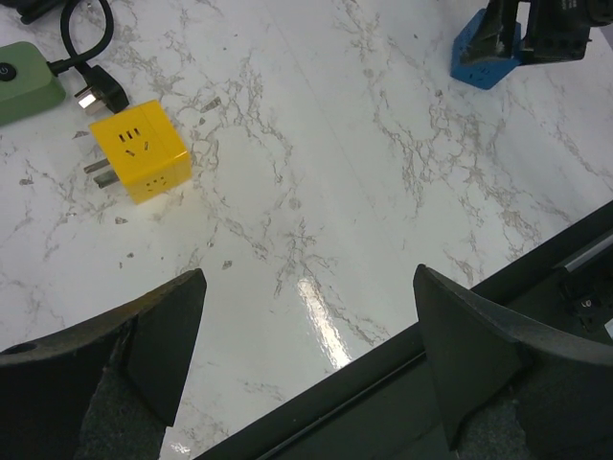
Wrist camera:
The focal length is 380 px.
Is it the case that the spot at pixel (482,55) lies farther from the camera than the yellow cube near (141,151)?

yes

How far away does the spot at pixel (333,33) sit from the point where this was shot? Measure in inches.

17.8 inches

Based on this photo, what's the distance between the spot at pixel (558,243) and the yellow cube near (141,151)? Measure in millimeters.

497 millimeters

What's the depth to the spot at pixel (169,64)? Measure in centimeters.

38.6 centimeters

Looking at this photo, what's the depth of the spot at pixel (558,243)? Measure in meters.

0.480 meters

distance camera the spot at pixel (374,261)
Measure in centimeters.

39.9 centimeters

